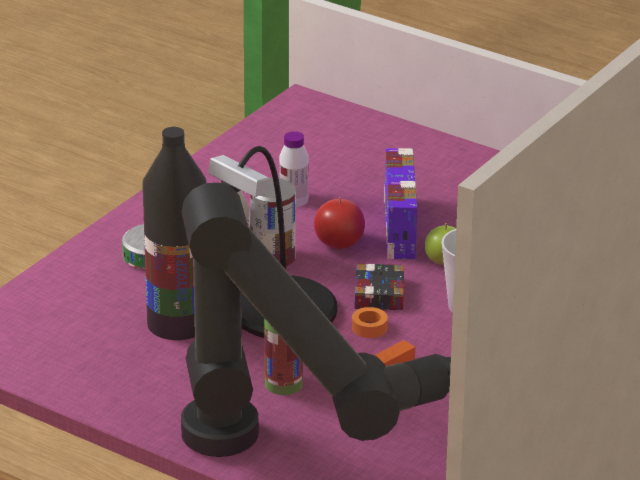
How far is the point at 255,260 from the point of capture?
3.193 meters

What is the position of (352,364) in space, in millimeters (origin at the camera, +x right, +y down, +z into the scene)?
(41, 157, 3215)

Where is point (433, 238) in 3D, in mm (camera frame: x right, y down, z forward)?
(166, -2, 3724)

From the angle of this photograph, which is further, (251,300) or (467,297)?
(251,300)

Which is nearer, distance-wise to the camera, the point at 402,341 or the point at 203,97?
the point at 402,341

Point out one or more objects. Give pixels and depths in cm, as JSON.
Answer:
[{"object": "box", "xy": [379, 286], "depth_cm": 365.2}]

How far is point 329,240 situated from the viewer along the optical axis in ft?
12.323

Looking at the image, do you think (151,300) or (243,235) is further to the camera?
(151,300)

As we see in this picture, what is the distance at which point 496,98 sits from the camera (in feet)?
13.121

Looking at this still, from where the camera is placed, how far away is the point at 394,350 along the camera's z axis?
3501 mm

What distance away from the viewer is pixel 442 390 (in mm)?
3292

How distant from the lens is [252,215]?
12.157ft

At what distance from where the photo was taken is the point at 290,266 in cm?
374.5

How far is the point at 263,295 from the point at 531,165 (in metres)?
0.437

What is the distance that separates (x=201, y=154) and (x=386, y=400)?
3.049ft

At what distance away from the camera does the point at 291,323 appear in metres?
3.201

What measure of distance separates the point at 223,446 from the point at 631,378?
558 millimetres

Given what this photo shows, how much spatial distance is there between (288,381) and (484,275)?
60.2cm
